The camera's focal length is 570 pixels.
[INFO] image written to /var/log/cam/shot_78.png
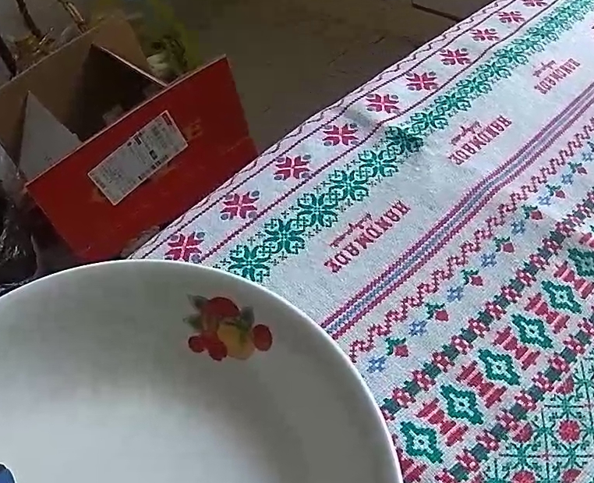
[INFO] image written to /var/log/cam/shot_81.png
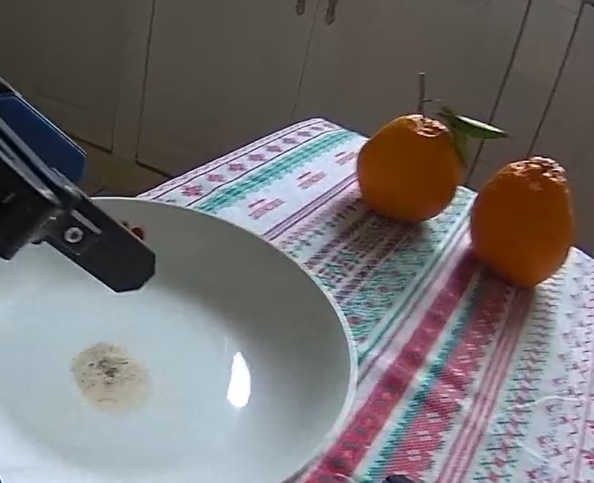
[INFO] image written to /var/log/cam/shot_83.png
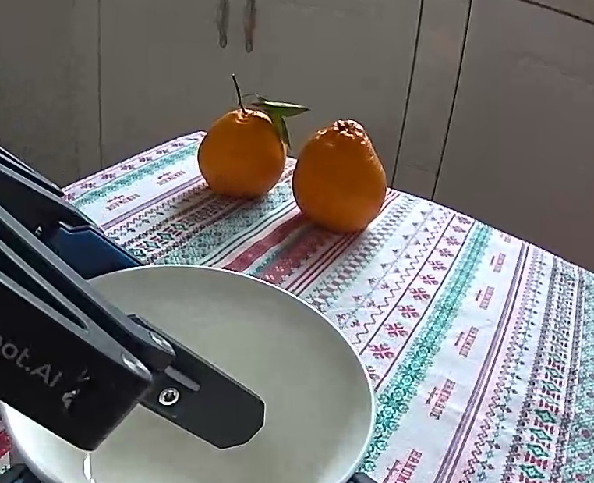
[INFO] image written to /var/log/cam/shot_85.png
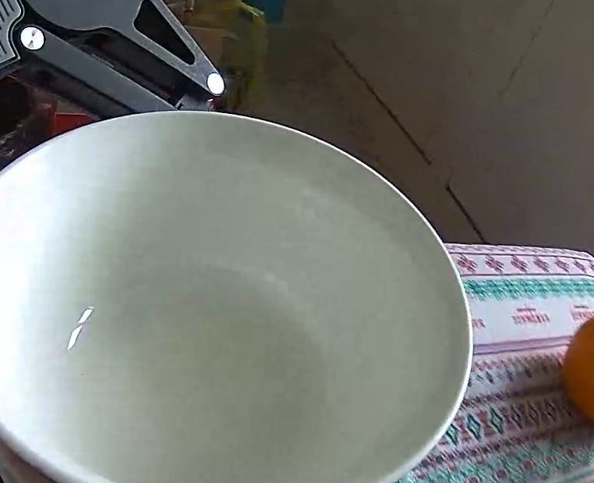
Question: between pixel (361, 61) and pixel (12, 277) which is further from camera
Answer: Farther: pixel (361, 61)

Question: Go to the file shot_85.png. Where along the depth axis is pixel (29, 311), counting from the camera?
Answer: Approximately 4.7 in.

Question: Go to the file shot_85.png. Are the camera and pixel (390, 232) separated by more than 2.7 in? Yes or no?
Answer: yes

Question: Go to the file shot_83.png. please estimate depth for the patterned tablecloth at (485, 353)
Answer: Somewhere near 15.0 in.

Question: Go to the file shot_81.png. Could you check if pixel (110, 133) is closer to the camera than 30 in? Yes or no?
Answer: no

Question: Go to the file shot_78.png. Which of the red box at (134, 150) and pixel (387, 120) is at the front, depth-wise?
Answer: I'd say pixel (387, 120).

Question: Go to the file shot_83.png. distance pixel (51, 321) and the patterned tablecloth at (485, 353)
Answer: Roughly 13.7 in in a straight line.

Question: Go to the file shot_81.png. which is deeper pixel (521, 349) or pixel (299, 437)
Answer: Farther: pixel (521, 349)

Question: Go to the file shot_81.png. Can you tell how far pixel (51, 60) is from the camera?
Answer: I'd estimate 53.8 in.

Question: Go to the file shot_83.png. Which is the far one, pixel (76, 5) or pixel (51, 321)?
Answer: It's pixel (76, 5).

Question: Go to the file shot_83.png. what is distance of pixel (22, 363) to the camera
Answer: Close to 3.3 in.

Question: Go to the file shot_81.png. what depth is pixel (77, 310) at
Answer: I'd estimate 9.7 in.

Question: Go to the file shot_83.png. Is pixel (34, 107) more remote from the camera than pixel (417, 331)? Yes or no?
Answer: yes

